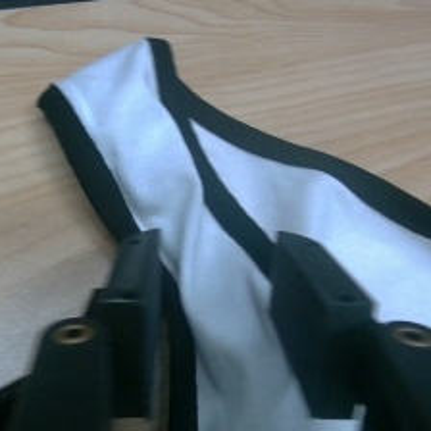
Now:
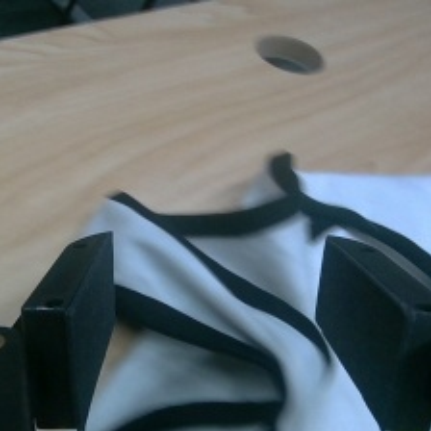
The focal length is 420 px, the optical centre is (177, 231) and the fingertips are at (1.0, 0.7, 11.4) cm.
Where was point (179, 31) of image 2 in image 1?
[367, 12]
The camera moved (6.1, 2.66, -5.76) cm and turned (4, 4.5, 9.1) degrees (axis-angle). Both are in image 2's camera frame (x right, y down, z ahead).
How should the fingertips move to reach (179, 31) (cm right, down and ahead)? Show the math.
Same point in image 1: (367, 12)
Lens distortion: small
With the camera's turn undone = (367, 12) rotated by (-4, -4.5, -9.1) degrees = (291, 31)
Disparity in x = 291 - 179 = 112 px
Pixels from centre = 291 - 177 = 114 px
Depth = (focal length * move right - pixels from centre * move ahead) / disparity = (420 * 6.1 - 114 * (-5.76)) / 112 = (2562 - (-656.64)) / 112 = 3218.64 / 112 = 28.7 cm
Right of the camera = (x - centre x) * depth / focal length = (179 - 177) * 28.7 / 420 = 0.1 cm
Down from the camera = (y - centre y) * depth / focal length = (31 - 231) * 28.7 / 420 = -13.7 cm
Offset = (right, down, depth) - fingertips = (0.1, -13.7, 28.7) - (1.0, 0.7, 11.4) = (-0.9, -14.4, 17.3) cm
Between the fingers? no
